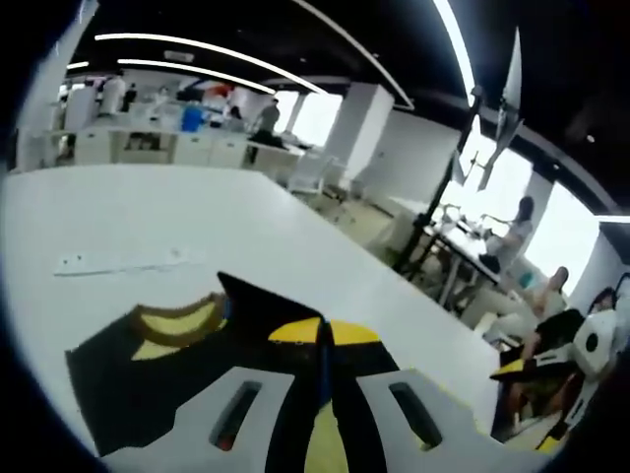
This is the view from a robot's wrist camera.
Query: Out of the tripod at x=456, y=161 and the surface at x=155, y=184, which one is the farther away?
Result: The tripod at x=456, y=161 is the farther one.
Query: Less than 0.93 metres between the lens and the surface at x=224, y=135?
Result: No
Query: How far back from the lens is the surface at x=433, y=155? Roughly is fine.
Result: 3.6 metres from the camera.
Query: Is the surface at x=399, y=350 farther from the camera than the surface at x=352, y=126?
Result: No
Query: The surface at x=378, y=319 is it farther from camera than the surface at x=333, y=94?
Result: No
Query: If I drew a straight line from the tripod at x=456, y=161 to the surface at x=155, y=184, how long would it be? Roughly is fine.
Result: I get 1.0 metres.
